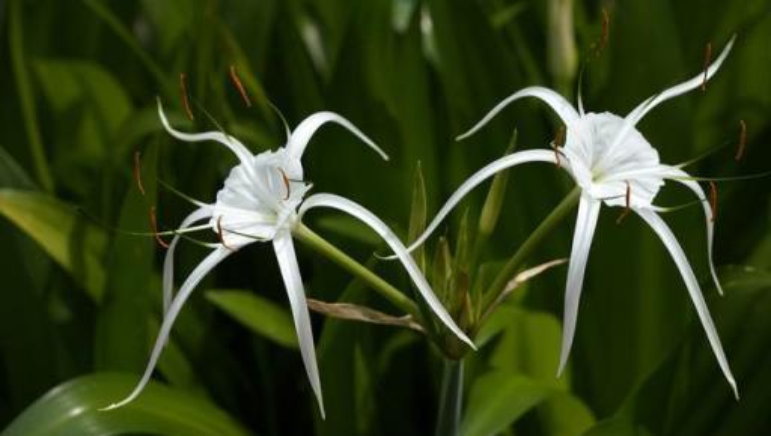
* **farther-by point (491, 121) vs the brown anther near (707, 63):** 29 centimeters
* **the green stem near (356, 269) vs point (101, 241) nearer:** The green stem near (356, 269)
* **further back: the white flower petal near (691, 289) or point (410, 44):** Point (410, 44)
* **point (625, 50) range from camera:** 99 centimeters
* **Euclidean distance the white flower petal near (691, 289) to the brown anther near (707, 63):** 10 centimeters
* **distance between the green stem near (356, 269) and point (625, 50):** 36 centimeters
